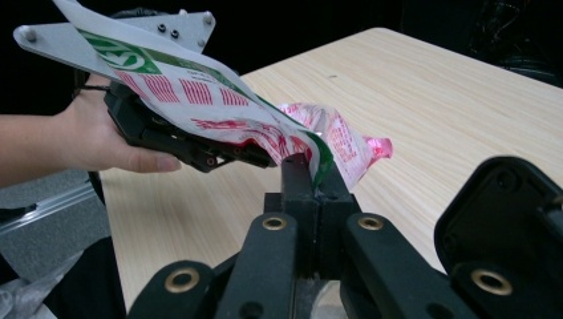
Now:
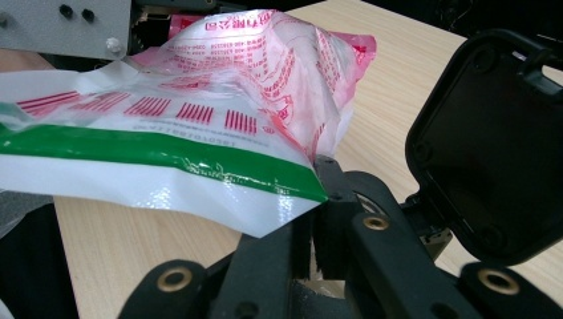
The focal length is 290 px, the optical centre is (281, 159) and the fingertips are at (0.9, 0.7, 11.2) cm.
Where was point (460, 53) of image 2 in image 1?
[481, 170]
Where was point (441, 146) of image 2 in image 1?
[469, 243]
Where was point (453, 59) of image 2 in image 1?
[476, 171]
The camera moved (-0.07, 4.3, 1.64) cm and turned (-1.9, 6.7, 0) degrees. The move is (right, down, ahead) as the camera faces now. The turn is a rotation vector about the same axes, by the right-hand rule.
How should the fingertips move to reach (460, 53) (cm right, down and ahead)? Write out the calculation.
Match in image 1: (481, 170)
Lens distortion: small
Without the rotation = (481, 170) rotated by (1.9, -6.7, 0) degrees = (434, 160)
Shift in y = 160 - 53 = 107 px
Pixels from centre = 160 - 159 = 1 px
Depth = (focal length × move down - pixels from centre × move ahead) / shift = (290 × 4.3 - 1 × 1.64) / 107 = (1247 - 1.64) / 107 = 1245.36 / 107 = 11.6 cm
Right of the camera = (x - centre x) × depth / focal length = (460 - 281) × 11.6 / 290 = 7.2 cm
Down from the camera = (y - centre y) × depth / focal length = (53 - 159) × 11.6 / 290 = -4.2 cm
From the fingertips = (right, down, depth) - fingertips = (7.2, -4.2, 11.6) - (0.9, 0.7, 11.2) = (6.3, -4.9, 0.4) cm
Would the fingertips close on that exact spot? no
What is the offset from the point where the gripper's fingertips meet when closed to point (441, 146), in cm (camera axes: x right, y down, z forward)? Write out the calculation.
Match in image 1: (469, 243)
Lens distortion: small
Without the rotation = (469, 243) rotated by (1.9, -6.7, 0) degrees = (423, 228)
Shift in y = 228 - 146 = 82 px
Pixels from centre = 228 - 159 = 69 px
Depth = (focal length × move down - pixels from centre × move ahead) / shift = (290 × 4.3 - 69 × 1.64) / 82 = (1247 - 113.16) / 82 = 1133.84 / 82 = 13.8 cm
Right of the camera = (x - centre x) × depth / focal length = (441 - 281) × 13.8 / 290 = 7.6 cm
Down from the camera = (y - centre y) × depth / focal length = (146 - 159) × 13.8 / 290 = -0.6 cm
From the fingertips = (right, down, depth) - fingertips = (7.6, -0.6, 13.8) - (0.9, 0.7, 11.2) = (6.7, -1.3, 2.6) cm
Would the fingertips close on that exact spot? no
